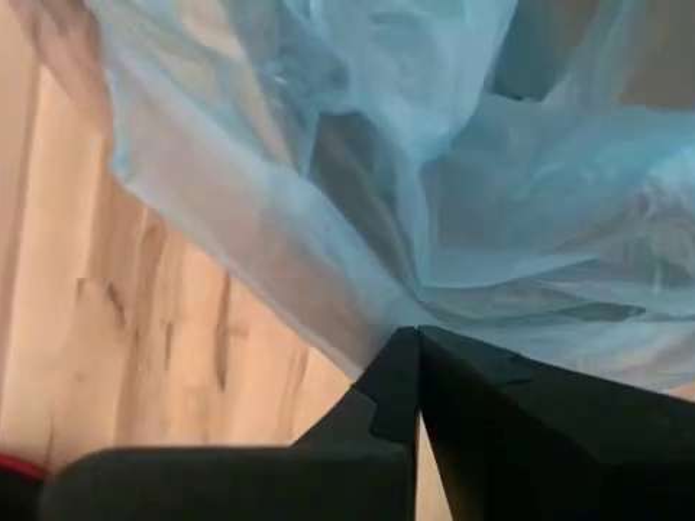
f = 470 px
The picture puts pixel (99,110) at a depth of 33.6 cm.
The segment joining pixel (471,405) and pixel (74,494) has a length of 5.0 cm.
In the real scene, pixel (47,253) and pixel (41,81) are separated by 12.1 cm, point to point.
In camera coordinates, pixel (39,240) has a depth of 34.9 cm.
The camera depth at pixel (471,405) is 6.7 cm.
